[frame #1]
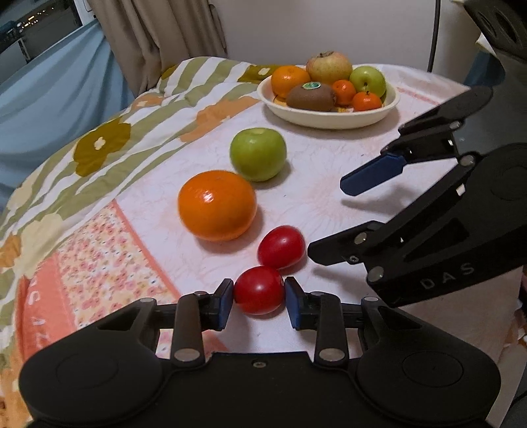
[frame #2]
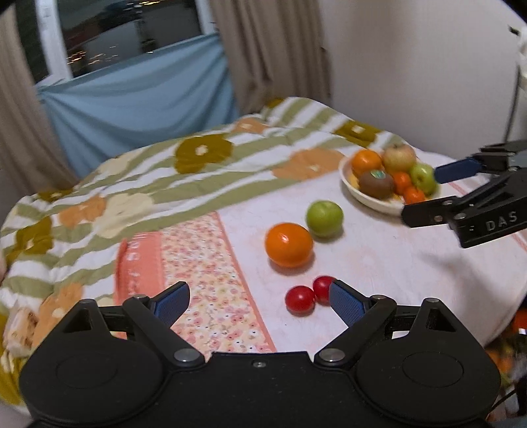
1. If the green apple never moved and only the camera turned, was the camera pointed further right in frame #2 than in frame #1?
No
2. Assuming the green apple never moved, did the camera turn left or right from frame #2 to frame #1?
Right
